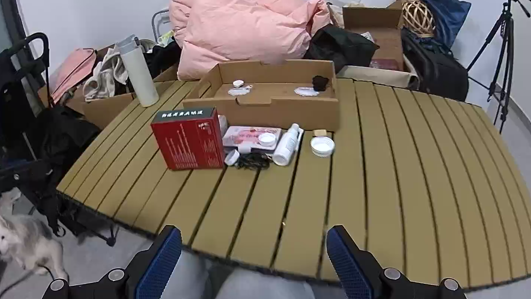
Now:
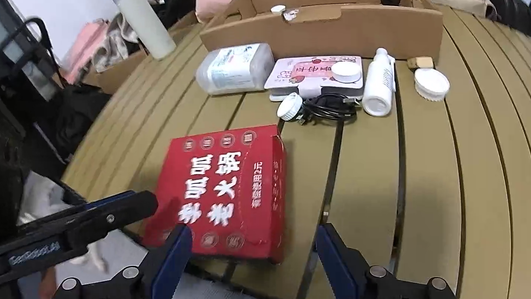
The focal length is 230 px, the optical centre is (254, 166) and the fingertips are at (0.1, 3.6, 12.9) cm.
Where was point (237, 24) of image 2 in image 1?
[207, 100]
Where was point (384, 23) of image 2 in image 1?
[299, 108]
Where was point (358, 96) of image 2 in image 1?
[271, 154]
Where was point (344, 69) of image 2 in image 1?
[265, 138]
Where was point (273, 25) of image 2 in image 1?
[229, 105]
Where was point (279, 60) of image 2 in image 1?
[230, 127]
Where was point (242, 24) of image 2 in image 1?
[210, 101]
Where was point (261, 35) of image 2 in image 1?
[221, 109]
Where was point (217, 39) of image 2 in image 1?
[192, 106]
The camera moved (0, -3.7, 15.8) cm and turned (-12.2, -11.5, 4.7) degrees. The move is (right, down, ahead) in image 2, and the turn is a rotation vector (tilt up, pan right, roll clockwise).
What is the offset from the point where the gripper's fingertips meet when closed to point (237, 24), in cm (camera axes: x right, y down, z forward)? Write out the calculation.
In image 1: (207, 100)
Lens distortion: too large to triangulate
Depth ≈ 24.1 cm
Right of the camera ≈ -2.0 cm
Down from the camera ≈ -17.3 cm
From the fingertips = (right, down, depth) − fingertips = (-2.0, -17.3, 24.1) − (0.1, 3.6, 12.9) = (-2.1, -20.9, 11.2) cm
Would closing now pinch that exact spot? no
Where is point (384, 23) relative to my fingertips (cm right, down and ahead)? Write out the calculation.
In image 1: (299, 108)
Lens distortion: too large to triangulate
Depth ≈ 17.8 cm
Right of the camera ≈ 13.8 cm
Down from the camera ≈ -15.1 cm
From the fingertips = (right, down, depth) − fingertips = (13.8, -15.1, 17.8) − (0.1, 3.6, 12.9) = (13.7, -18.7, 4.9) cm
Would closing now pinch that exact spot? no
